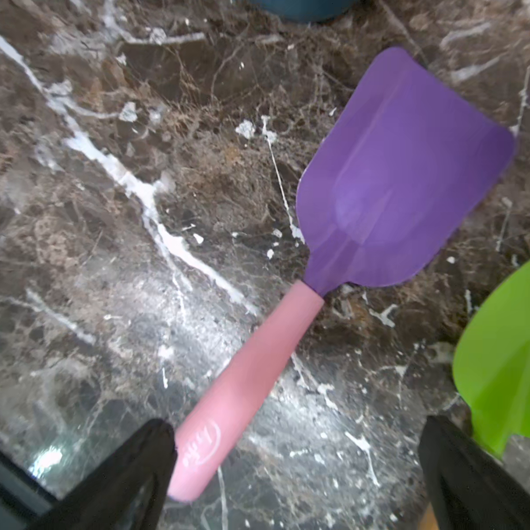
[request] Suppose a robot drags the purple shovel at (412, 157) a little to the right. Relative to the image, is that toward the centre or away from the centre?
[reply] Away from the centre.
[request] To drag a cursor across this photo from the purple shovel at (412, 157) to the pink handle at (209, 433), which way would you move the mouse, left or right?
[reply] Left.
